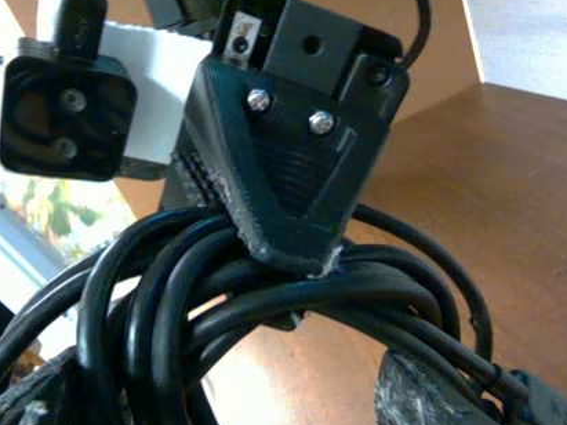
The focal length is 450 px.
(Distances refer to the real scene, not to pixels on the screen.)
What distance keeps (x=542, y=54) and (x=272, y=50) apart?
2.788ft

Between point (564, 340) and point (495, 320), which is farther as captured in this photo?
point (495, 320)

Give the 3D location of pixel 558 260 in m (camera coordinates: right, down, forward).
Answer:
(0.305, 0.053, 0.531)

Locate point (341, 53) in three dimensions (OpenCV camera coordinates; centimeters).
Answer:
(1.9, -5.4, 15.3)

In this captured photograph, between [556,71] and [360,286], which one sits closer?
[360,286]

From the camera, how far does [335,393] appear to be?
1.588ft

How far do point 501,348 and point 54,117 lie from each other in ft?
1.51

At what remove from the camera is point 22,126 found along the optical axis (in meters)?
0.14

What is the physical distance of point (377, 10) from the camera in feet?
3.03

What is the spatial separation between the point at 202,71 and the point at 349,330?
1.542 ft

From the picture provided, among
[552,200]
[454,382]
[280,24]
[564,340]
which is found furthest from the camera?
[552,200]

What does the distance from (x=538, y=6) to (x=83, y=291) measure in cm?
91.5

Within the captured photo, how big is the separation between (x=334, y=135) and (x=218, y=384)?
49.0cm

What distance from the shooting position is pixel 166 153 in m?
0.17

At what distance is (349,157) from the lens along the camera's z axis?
136mm

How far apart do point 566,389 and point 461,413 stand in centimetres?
41.8

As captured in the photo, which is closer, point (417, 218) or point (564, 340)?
point (564, 340)

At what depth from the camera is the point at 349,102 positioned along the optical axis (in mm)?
154

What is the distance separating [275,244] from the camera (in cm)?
9.5

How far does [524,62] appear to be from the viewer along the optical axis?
883mm

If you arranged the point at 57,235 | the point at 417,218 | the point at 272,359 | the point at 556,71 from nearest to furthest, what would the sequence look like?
the point at 272,359 → the point at 417,218 → the point at 556,71 → the point at 57,235

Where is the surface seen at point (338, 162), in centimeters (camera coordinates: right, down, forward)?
(1.6, -1.5, 13.7)

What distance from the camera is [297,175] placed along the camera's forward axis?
0.13 m
